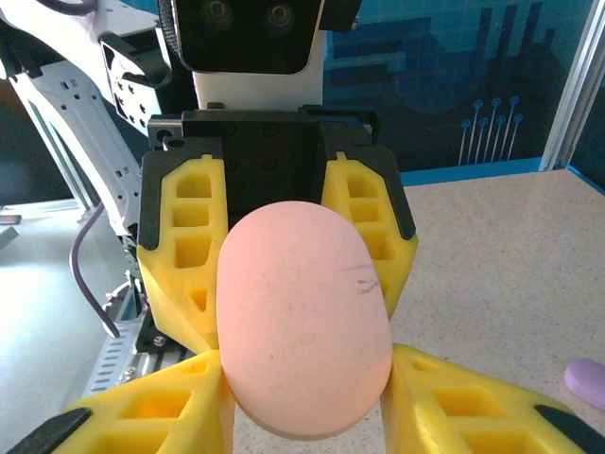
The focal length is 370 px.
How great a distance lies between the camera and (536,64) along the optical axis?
2.318 ft

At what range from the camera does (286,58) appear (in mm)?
119

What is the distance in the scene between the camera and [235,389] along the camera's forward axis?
0.078 meters

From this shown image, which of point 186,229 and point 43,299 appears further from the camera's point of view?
point 43,299

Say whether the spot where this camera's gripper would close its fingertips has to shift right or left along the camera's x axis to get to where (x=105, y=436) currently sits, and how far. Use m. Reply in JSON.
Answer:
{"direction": "left", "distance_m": 0.032}

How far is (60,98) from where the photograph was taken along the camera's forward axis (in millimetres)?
393

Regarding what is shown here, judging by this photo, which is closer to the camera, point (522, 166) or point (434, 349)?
point (434, 349)

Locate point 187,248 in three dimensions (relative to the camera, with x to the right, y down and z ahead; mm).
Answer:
(-34, 5, 108)

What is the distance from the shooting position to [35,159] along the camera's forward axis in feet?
2.540

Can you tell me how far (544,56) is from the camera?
0.699 m

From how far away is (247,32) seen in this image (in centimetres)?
10.9

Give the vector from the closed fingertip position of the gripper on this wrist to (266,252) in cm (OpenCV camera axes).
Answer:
(-1.1, -2.9, 0.1)

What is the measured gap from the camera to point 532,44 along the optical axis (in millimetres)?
685

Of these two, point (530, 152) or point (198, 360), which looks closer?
point (198, 360)

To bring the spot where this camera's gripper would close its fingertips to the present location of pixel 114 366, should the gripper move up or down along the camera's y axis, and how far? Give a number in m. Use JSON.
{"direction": "down", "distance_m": 0.141}

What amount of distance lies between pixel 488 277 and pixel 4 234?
0.883 metres

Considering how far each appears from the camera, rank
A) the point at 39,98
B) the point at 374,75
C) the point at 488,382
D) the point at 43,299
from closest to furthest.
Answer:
the point at 488,382 → the point at 39,98 → the point at 43,299 → the point at 374,75

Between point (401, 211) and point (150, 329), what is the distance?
1.533 feet

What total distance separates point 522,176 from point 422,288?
0.405m

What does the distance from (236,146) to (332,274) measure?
2.95 inches

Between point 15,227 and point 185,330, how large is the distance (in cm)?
88.4

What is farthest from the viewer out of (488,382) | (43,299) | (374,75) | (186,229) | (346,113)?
(374,75)

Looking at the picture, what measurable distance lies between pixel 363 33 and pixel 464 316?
0.506 metres

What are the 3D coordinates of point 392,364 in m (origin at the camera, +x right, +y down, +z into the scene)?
(0.020, 0.029, 0.081)

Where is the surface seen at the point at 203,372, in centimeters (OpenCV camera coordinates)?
(-2.1, 3.0, 7.7)

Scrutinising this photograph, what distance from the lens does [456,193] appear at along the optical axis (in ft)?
2.380

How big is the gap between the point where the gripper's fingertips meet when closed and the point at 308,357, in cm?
1.5
